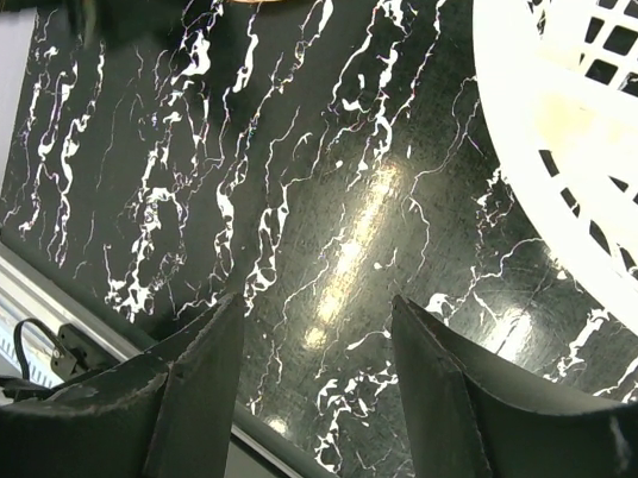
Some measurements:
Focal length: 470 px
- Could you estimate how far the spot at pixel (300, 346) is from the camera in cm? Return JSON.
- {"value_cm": 42.7}
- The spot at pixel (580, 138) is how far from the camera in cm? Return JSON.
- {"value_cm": 28.4}
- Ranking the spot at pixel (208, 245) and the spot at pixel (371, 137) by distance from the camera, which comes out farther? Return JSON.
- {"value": "spot at pixel (208, 245)"}
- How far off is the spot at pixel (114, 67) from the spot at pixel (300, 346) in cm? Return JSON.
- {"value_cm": 34.3}
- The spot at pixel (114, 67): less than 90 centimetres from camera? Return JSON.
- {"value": true}
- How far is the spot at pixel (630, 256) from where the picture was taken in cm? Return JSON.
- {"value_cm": 30.9}
